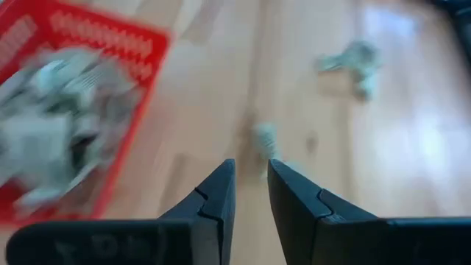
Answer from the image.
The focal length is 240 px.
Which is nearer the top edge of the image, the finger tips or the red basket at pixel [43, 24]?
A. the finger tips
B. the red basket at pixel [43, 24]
B
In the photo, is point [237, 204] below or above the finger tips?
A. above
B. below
B
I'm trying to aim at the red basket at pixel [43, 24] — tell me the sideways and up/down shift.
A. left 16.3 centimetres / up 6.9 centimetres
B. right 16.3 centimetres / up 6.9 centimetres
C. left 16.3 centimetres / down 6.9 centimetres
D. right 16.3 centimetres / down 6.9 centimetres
A
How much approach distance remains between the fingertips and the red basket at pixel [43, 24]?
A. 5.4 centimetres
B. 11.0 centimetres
B
